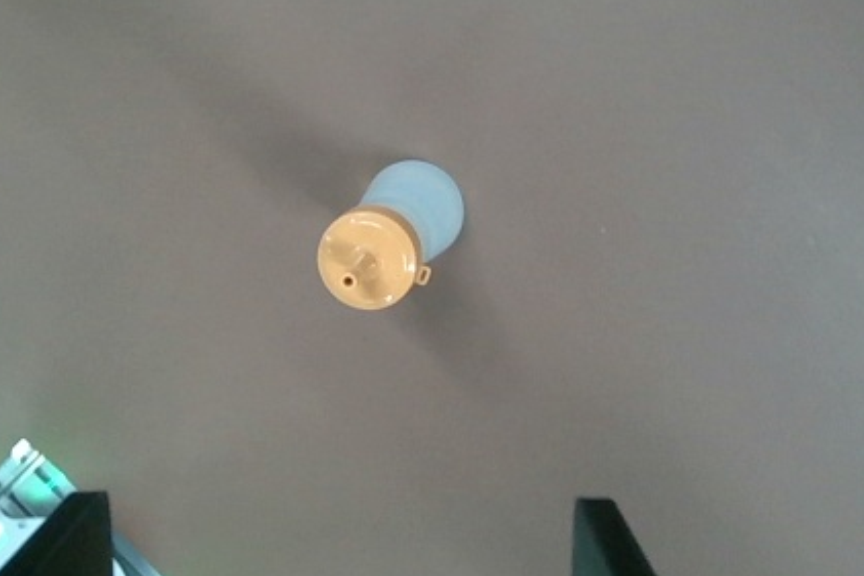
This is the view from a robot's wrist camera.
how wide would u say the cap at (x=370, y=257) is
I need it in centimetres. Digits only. 5.5
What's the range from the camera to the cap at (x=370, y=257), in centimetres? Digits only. 40.6
